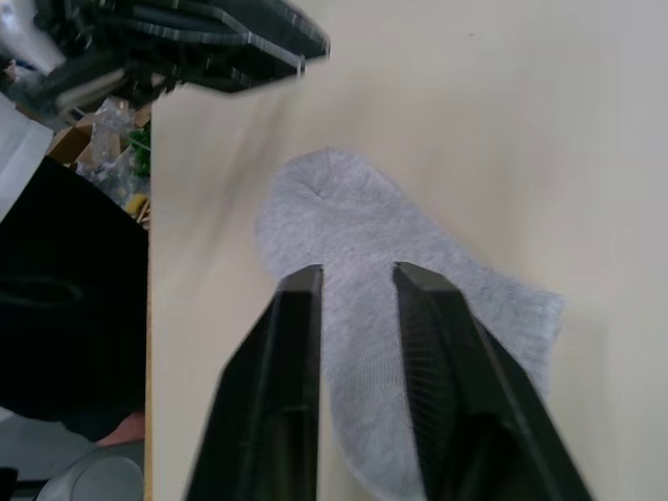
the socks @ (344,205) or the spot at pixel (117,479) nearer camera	The socks @ (344,205).
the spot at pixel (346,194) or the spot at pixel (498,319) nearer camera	The spot at pixel (498,319).
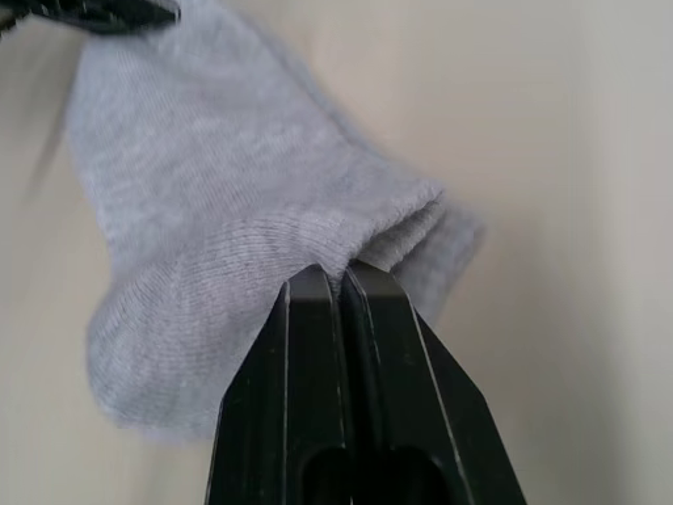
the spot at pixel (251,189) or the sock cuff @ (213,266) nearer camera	The sock cuff @ (213,266).
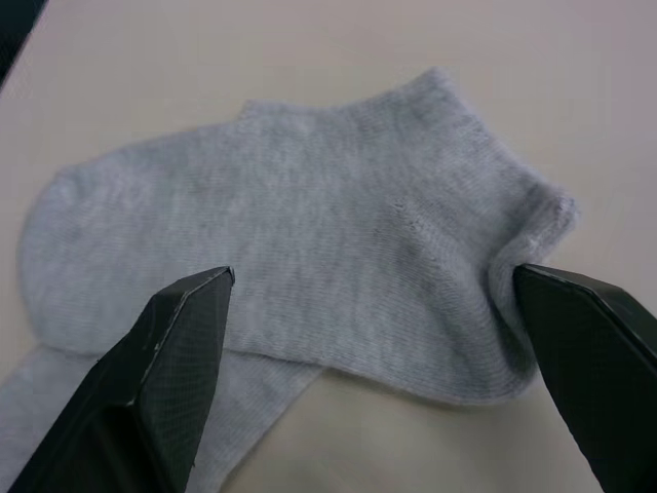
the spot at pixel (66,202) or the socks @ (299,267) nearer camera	The socks @ (299,267).
